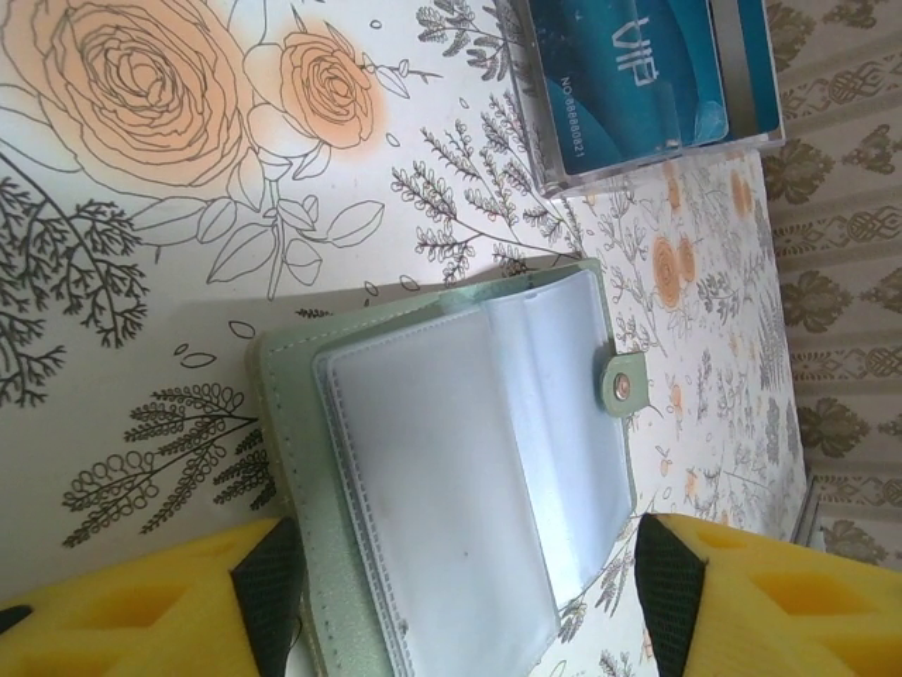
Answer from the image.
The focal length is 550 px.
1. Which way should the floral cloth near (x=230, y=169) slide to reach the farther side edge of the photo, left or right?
right
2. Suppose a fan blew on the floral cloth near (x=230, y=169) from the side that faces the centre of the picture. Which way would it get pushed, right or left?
left
